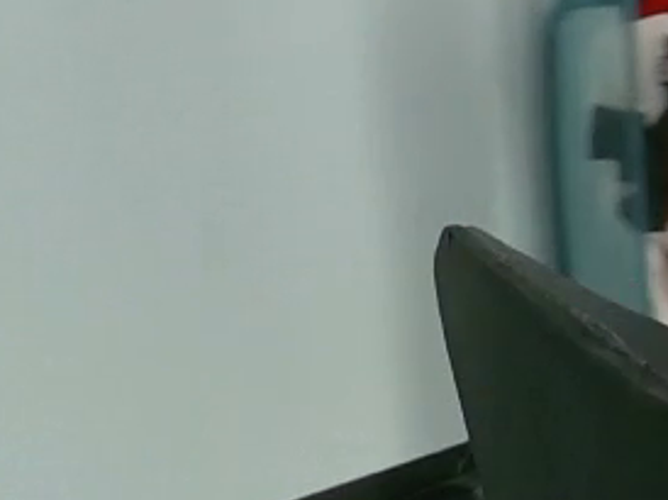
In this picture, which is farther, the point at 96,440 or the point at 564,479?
the point at 96,440

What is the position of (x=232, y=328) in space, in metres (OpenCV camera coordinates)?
(-0.049, 0.037, 0.462)

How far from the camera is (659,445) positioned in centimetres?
9.2

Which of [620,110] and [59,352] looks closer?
[59,352]

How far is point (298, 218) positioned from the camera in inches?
19.37

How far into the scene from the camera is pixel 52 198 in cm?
38.2

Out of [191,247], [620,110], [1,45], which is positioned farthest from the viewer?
[620,110]

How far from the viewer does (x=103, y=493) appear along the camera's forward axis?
16.15 inches

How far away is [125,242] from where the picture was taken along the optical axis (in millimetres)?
411

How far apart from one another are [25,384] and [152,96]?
137mm

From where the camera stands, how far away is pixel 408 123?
1.826 feet

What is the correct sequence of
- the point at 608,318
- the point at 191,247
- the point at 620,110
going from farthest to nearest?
the point at 620,110 → the point at 191,247 → the point at 608,318

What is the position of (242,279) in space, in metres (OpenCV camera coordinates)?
(-0.045, 0.014, 0.464)

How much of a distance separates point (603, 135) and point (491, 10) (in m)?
0.106

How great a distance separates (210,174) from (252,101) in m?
0.045

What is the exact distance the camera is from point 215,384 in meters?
0.455

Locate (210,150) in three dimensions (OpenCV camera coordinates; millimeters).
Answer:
(-58, -47, 446)

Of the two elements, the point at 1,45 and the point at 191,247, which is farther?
the point at 191,247

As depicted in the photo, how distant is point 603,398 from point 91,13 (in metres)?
0.337

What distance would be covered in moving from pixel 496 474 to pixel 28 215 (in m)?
0.283

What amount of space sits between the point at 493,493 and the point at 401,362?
16.60 inches

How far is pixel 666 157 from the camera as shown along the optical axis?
0.639m

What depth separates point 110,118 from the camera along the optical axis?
40.2 cm
